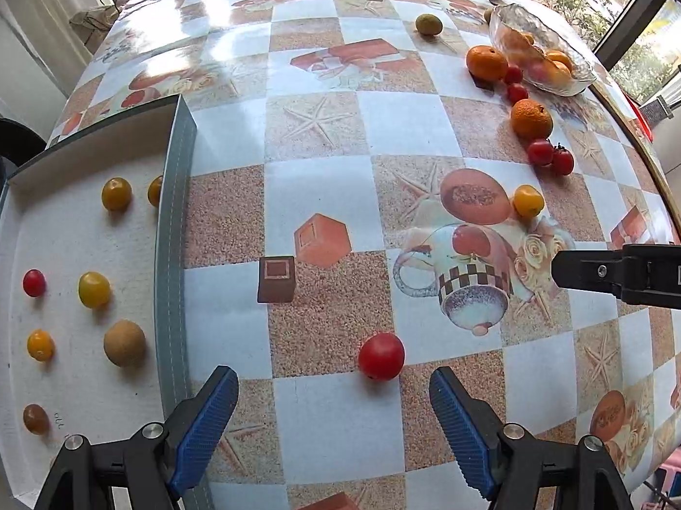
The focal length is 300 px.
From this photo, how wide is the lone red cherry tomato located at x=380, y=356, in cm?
2.3 centimetres
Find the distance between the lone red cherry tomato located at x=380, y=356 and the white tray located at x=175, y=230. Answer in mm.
125 millimetres
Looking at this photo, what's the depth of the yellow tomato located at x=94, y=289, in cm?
13.4 centimetres
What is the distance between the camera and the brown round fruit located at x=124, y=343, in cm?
12.6 centimetres
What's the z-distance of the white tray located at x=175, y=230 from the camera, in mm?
144 millimetres
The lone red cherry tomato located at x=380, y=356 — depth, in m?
0.136 metres
